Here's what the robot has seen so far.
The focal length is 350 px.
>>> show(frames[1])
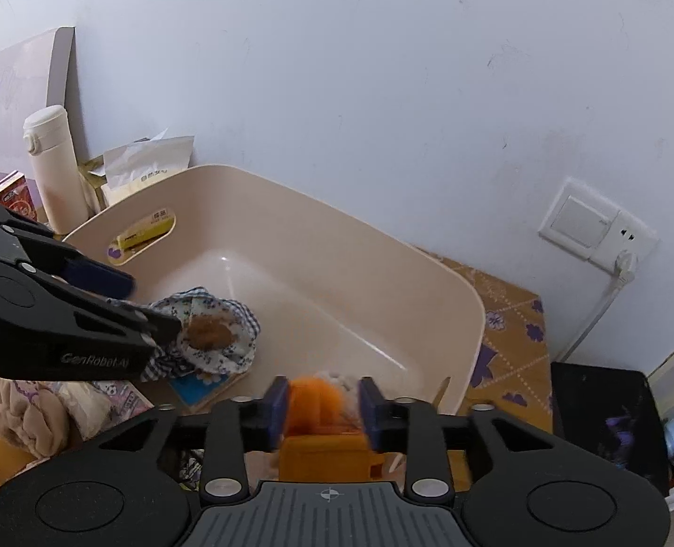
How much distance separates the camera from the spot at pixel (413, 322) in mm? about 286 mm
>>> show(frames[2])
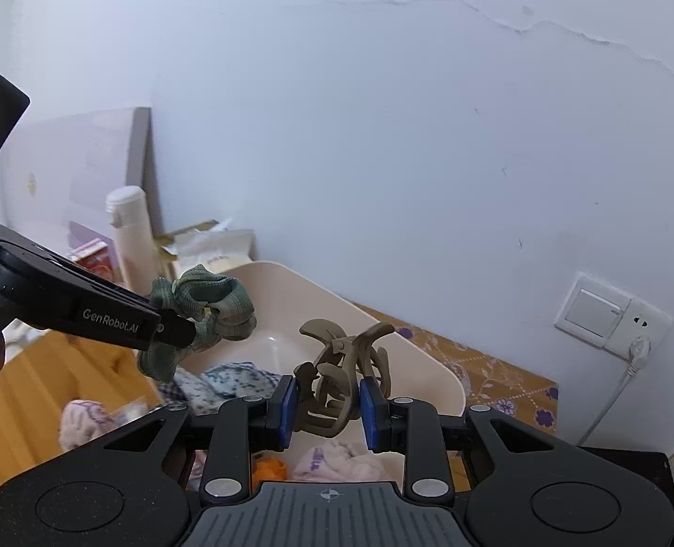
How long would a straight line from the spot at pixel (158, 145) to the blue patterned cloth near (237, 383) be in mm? about 527 mm
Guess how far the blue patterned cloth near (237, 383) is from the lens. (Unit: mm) about 321 mm
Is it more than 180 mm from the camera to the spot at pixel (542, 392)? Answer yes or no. yes
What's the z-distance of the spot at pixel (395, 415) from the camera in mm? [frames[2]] about 95 mm
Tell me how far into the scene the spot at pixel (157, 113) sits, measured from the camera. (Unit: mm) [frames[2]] about 565 mm
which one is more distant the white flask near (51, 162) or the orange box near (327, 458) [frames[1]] the white flask
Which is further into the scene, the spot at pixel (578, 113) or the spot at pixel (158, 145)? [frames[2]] the spot at pixel (158, 145)
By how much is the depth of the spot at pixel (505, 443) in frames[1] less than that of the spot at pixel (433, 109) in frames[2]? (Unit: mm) 302 mm
